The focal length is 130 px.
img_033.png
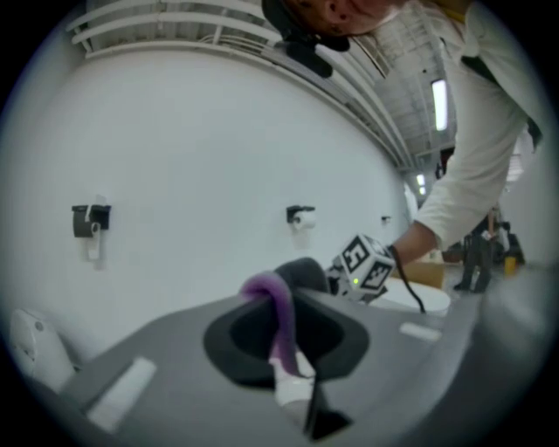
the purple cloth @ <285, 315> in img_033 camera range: 9cm
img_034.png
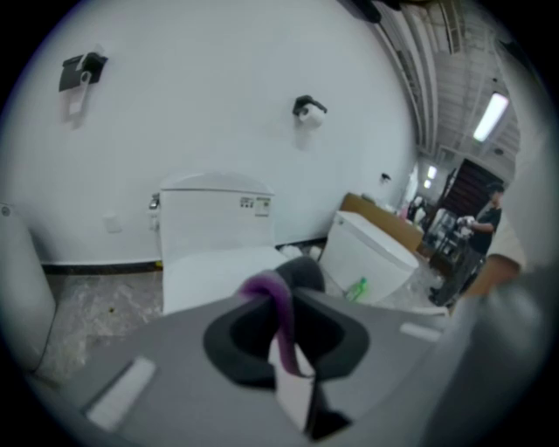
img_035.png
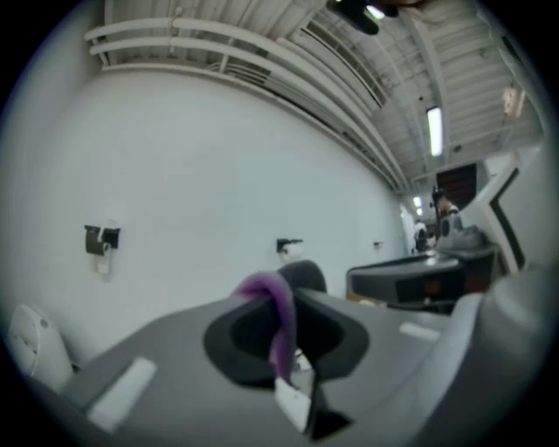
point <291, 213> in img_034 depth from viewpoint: 98cm
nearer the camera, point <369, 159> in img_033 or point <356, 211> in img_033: point <356, 211> in img_033
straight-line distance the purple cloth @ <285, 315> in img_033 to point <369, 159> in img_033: 231cm
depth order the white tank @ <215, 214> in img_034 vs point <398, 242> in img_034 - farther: point <398, 242> in img_034
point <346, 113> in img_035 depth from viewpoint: 117cm
